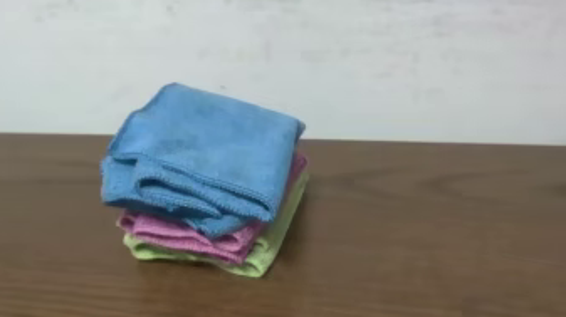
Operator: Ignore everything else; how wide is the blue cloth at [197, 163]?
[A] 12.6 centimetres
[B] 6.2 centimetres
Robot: A
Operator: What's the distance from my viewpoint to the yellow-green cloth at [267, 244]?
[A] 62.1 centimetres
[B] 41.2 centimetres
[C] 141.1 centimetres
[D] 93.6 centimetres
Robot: B
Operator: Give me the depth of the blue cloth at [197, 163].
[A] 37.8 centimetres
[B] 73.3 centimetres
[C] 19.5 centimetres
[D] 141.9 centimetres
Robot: A
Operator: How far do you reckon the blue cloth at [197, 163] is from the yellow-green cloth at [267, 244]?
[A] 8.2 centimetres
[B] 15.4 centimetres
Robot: A
